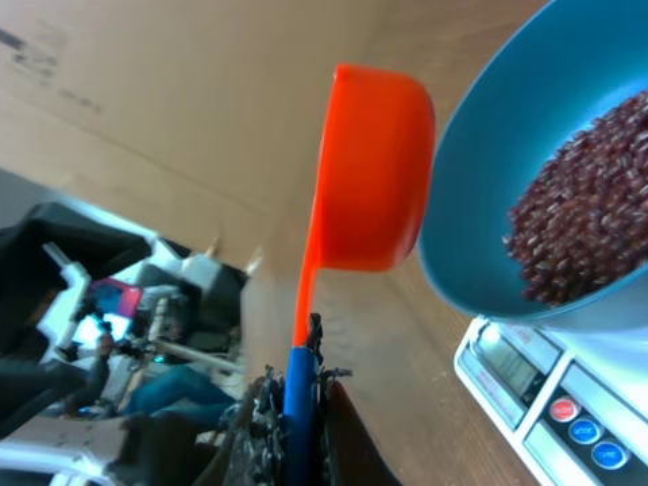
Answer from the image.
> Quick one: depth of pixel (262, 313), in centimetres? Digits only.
81.8
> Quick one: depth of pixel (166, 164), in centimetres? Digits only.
93.2
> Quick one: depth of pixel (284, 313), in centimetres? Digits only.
71.1
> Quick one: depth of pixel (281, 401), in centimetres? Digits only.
8.1
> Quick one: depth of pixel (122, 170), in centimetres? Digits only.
92.4
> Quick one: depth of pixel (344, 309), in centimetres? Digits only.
52.9
